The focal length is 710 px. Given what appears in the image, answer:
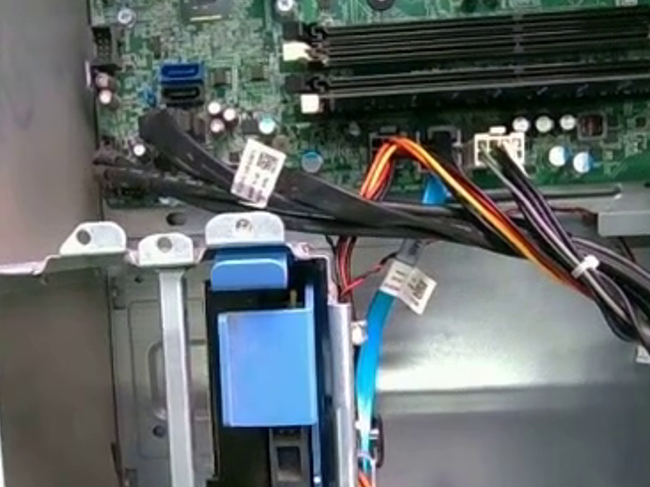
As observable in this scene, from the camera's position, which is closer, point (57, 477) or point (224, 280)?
point (224, 280)

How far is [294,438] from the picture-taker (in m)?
0.159

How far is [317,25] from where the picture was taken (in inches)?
11.14

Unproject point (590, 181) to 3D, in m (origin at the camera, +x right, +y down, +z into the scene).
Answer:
(0.107, -0.024, 0.296)

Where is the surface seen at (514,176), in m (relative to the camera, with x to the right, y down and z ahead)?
(0.065, -0.023, 0.252)

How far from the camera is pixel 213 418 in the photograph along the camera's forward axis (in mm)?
158

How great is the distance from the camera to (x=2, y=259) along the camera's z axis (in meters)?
0.206

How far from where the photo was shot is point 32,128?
23.5 centimetres

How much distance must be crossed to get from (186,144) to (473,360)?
6.29 inches

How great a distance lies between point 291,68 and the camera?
28.4cm

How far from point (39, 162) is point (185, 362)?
0.394 feet

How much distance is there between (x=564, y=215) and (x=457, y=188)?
0.251ft

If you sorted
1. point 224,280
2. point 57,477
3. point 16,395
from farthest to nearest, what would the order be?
point 57,477
point 16,395
point 224,280

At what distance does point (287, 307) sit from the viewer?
159mm

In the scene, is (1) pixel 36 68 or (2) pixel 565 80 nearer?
(1) pixel 36 68

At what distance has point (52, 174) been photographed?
24.9cm

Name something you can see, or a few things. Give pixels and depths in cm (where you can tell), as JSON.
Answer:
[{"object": "metal drive cage", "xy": [165, 404]}, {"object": "disk", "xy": [268, 388], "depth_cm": 15.4}]

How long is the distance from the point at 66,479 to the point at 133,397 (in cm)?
7.4
